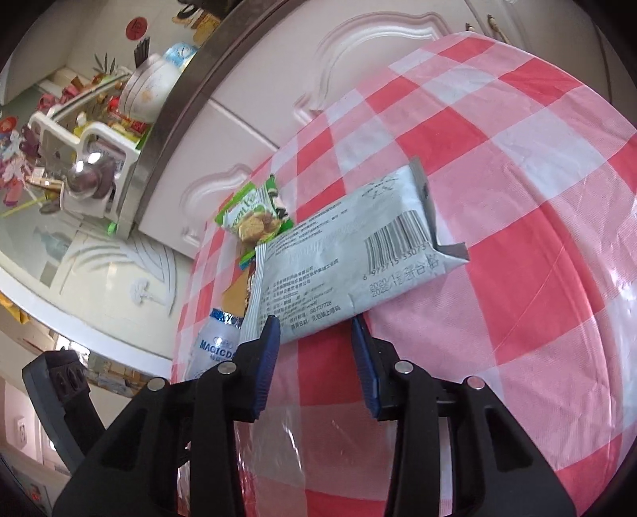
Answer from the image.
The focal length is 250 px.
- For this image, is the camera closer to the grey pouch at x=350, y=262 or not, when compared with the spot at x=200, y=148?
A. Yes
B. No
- A
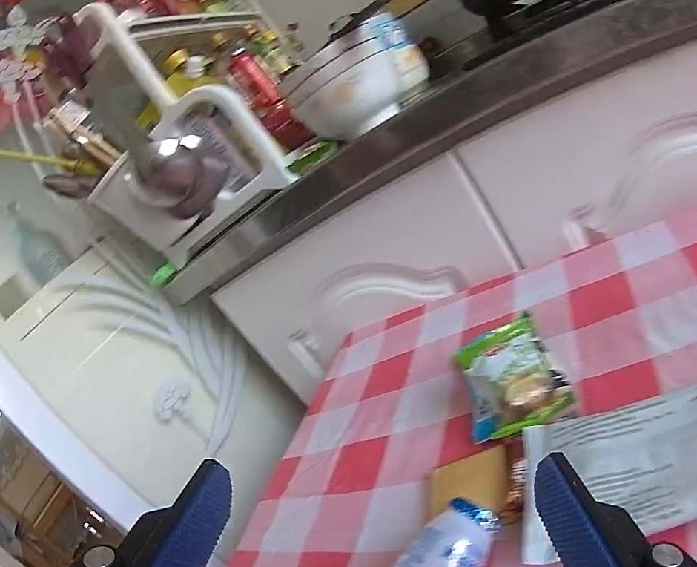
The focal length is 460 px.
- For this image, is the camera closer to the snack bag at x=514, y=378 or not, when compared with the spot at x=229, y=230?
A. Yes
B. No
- A
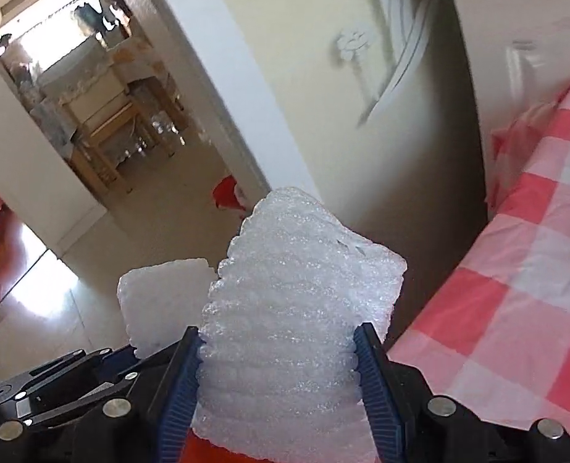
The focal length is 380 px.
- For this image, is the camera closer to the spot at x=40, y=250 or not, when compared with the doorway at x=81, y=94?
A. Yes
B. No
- B
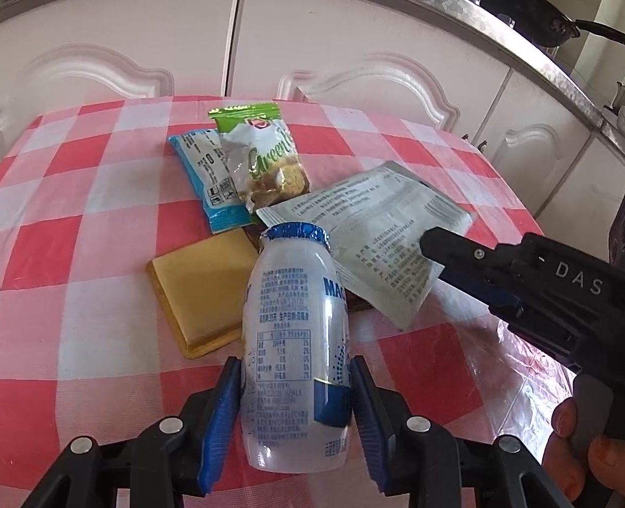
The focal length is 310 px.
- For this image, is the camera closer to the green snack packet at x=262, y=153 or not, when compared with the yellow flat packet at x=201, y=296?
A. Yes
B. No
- B
